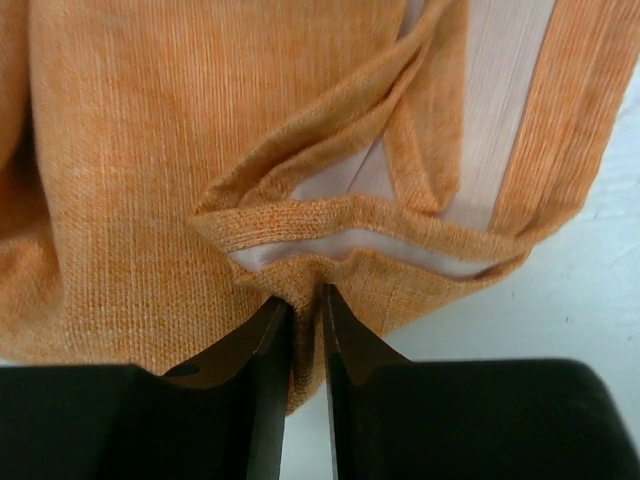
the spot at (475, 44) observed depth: 14.1 cm
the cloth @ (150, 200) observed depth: 13.7 cm
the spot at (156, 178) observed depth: 13.8 cm
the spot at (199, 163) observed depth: 14.1 cm
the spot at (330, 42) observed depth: 14.0 cm
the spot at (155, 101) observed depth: 13.8 cm
